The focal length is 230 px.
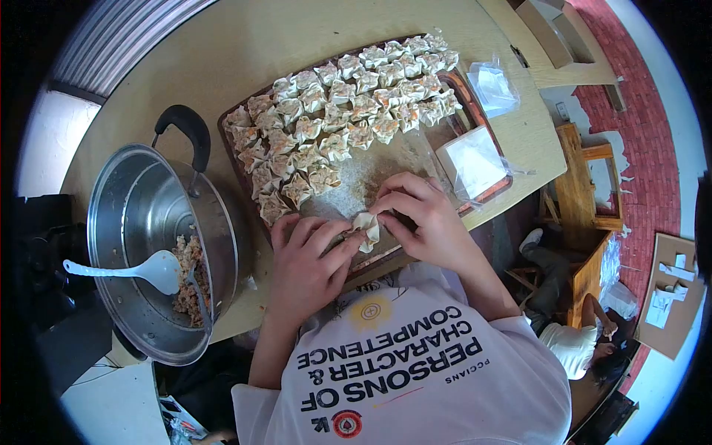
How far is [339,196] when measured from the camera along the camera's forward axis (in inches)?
11.34

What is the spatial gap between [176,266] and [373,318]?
0.32m

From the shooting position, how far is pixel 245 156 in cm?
25.1

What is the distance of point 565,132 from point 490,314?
143.5 centimetres

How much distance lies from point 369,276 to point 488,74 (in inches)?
15.98

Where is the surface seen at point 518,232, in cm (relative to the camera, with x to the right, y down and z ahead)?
(115.3, 3.7, 144.5)

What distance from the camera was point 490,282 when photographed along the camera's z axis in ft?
0.93

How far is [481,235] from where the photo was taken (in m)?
1.47

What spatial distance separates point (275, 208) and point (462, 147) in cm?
25.1

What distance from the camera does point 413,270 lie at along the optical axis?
35.1cm

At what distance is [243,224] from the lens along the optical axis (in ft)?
0.92

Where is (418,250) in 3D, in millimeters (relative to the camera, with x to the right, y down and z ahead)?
(60, 26, 257)

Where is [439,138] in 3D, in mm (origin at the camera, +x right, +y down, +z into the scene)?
(104, -127, 295)

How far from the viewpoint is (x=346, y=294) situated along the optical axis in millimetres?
326

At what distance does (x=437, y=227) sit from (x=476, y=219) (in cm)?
13.9

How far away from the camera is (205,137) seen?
14.5cm

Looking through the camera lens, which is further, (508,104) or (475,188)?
(508,104)

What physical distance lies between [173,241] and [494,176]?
0.50 metres

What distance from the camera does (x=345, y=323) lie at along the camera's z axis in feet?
0.79
